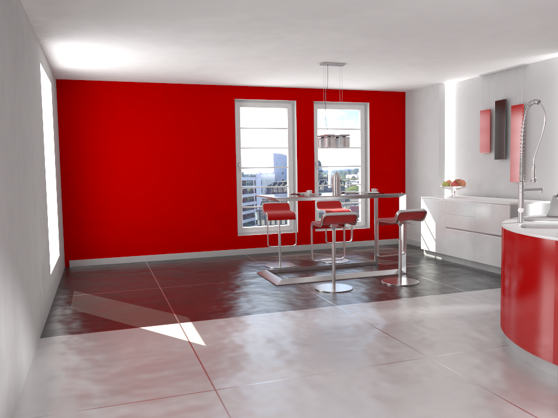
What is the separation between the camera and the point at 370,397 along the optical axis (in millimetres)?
3040

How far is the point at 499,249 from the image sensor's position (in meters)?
6.38

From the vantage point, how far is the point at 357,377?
11.0 feet

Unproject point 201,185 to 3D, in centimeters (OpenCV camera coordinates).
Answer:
(-117, -36, 801)

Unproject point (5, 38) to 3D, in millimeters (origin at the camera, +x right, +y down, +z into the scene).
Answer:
(-1641, -1025, 3201)

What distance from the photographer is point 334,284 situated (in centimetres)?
582

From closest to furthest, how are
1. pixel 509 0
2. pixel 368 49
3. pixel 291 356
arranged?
pixel 291 356 → pixel 509 0 → pixel 368 49

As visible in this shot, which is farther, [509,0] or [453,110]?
[453,110]

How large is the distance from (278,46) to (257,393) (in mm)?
3686

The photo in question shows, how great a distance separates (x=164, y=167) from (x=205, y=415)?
540 cm

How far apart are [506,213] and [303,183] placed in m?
3.28

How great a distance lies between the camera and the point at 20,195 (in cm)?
351

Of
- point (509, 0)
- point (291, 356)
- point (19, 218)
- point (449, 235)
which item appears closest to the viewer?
point (19, 218)

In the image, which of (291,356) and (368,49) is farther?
(368,49)

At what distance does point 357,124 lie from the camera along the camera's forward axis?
891 cm

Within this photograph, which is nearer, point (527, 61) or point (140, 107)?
point (527, 61)

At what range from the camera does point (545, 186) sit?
6.52 metres

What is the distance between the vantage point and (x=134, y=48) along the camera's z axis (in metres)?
5.53

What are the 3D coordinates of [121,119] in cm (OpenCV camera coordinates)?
(-224, -128, 758)

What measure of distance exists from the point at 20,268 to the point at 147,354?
1064mm

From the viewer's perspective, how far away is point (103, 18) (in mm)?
4455

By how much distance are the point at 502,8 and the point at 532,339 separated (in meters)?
2.66

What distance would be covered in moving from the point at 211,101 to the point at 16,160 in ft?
15.7
